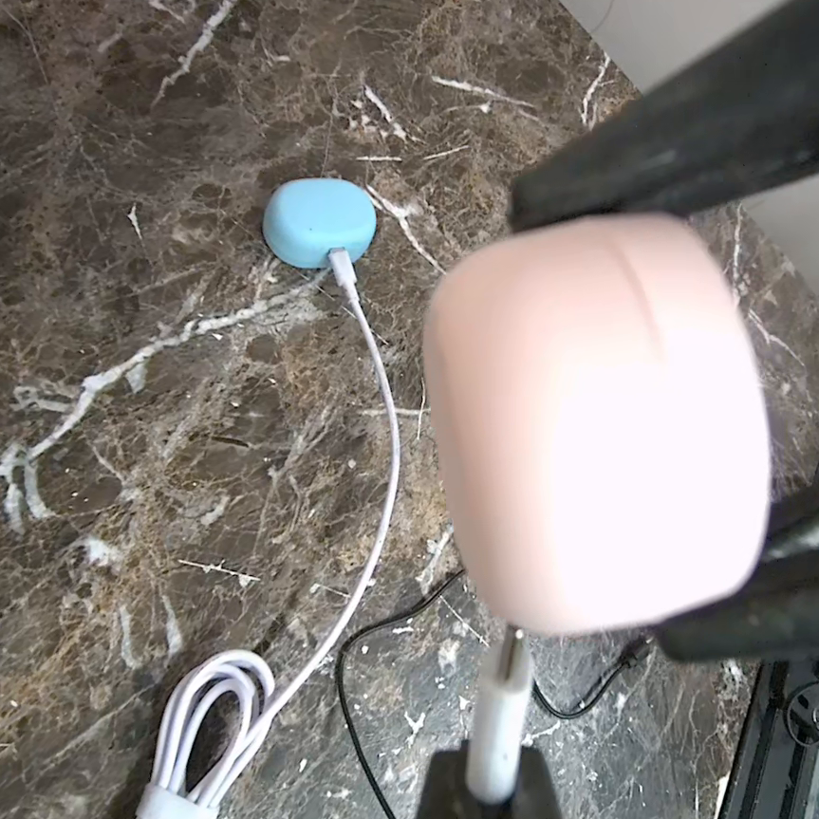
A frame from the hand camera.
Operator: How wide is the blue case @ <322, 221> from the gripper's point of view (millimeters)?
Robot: 59 millimeters
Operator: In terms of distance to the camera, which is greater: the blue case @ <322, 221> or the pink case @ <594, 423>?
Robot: the blue case
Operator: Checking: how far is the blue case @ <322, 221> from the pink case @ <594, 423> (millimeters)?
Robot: 311 millimeters
